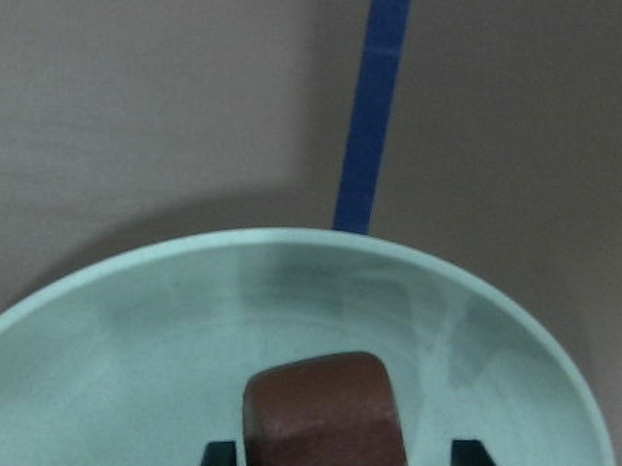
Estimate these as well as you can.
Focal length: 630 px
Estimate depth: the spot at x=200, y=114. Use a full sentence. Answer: Along the camera's viewing axis, the spot at x=200, y=114 is 15.2 cm out.
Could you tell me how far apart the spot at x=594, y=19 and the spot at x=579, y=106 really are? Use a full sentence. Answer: Going straight from the spot at x=594, y=19 to the spot at x=579, y=106 covers 2.2 cm.
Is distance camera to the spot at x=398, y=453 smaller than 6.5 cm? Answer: no
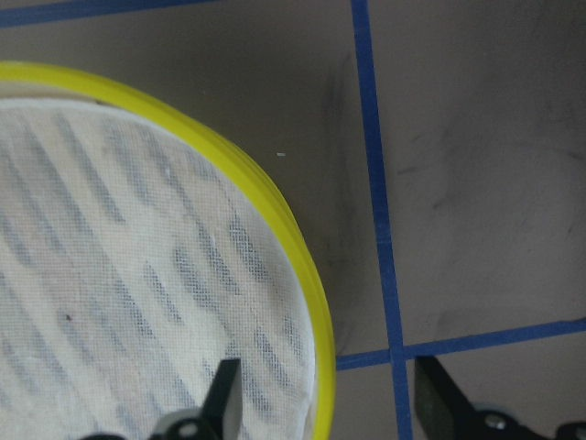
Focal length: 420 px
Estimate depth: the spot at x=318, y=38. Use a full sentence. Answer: Along the camera's viewing axis, the spot at x=318, y=38 is 25.2 cm out.
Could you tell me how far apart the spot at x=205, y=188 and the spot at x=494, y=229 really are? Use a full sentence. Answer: Going straight from the spot at x=205, y=188 to the spot at x=494, y=229 covers 19.6 cm.
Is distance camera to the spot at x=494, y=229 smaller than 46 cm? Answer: yes
